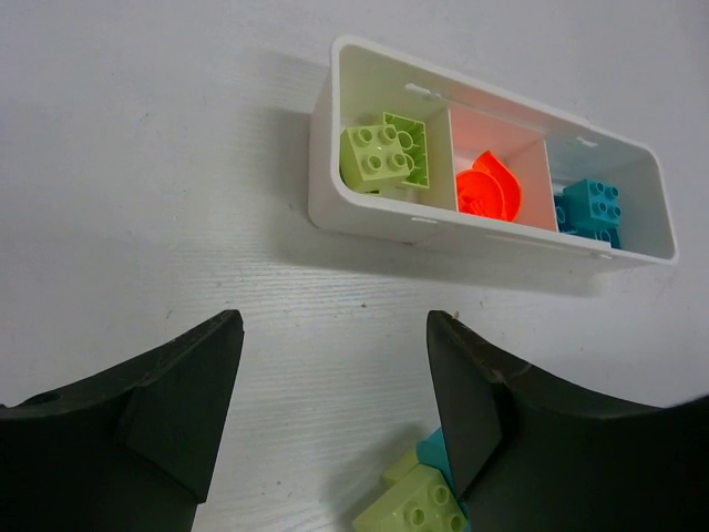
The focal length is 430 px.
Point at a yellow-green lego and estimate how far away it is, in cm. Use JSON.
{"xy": [372, 160], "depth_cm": 23.1}
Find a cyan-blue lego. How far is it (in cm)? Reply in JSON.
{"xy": [432, 453], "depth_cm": 21.7}
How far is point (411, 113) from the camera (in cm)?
28.1
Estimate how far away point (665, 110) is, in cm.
49.4
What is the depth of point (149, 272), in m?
0.215
